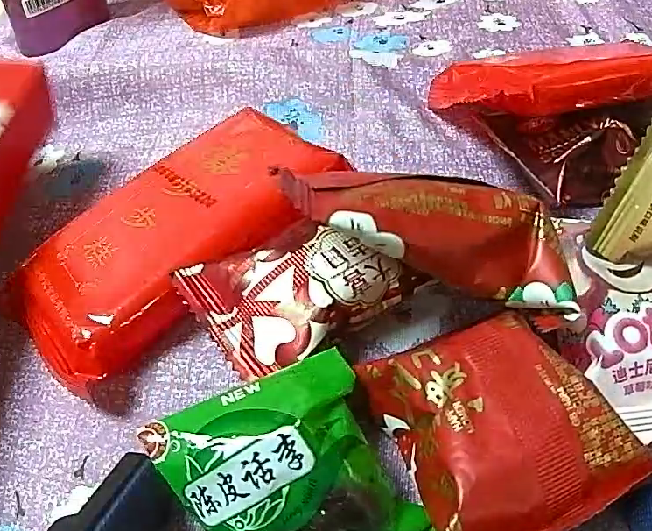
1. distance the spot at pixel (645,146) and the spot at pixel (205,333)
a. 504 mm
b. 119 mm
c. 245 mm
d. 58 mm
b.
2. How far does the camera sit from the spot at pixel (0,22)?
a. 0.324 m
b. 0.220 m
a.
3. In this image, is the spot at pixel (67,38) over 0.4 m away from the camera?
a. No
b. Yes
a.
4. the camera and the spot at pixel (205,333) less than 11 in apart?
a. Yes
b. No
a.
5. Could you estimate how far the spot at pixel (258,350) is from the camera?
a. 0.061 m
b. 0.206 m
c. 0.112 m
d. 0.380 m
c.
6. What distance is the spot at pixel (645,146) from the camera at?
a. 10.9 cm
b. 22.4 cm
a.
